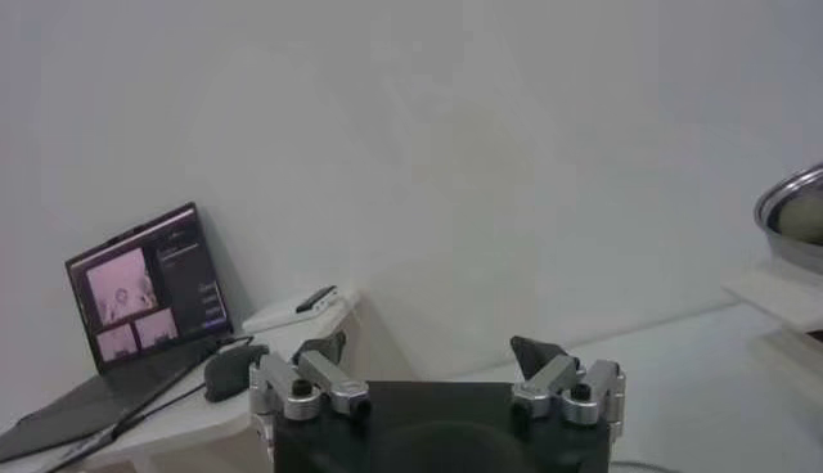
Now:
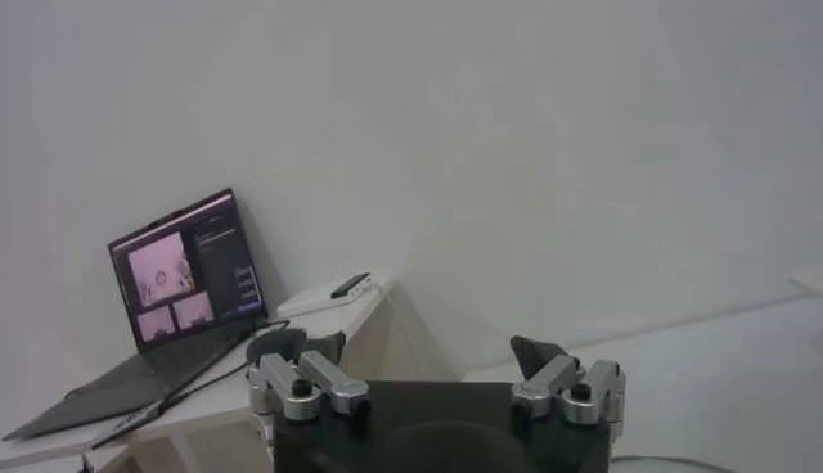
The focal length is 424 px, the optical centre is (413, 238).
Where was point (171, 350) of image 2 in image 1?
[132, 369]
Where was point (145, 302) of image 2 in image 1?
[105, 321]
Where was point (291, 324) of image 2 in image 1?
[255, 340]
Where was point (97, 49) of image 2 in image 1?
[50, 61]
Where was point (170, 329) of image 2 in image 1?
[131, 348]
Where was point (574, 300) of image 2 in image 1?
[537, 308]
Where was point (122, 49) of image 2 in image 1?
[77, 61]
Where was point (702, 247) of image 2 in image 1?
[656, 254]
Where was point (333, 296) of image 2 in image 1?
[299, 310]
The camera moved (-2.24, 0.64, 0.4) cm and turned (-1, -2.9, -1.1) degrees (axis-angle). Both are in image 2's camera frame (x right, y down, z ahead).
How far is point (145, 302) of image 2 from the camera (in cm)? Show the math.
In image 1: (105, 321)
Lens distortion: small
With the camera's turn undone = (105, 321) rotated by (1, 2.9, 1.1) degrees = (136, 305)
Shift in x = 136 − 145 = -9 px, too small to triangulate
Depth ≈ 89.9 cm
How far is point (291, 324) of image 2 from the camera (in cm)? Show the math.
In image 1: (255, 340)
Lens distortion: small
With the camera's turn undone = (255, 340) rotated by (1, 2.9, 1.1) degrees = (278, 328)
Shift in x = 278 − 291 = -13 px
Pixels from centre = 278 − 413 = -135 px
Depth = (focal length × move right − pixels from centre × move ahead) ÷ shift = (424 × (-2.24) − (-135) × 0.4) ÷ (-13) = (-949.76 − (-54)) ÷ (-13) = -895.76 ÷ (-13) = 68.9 cm
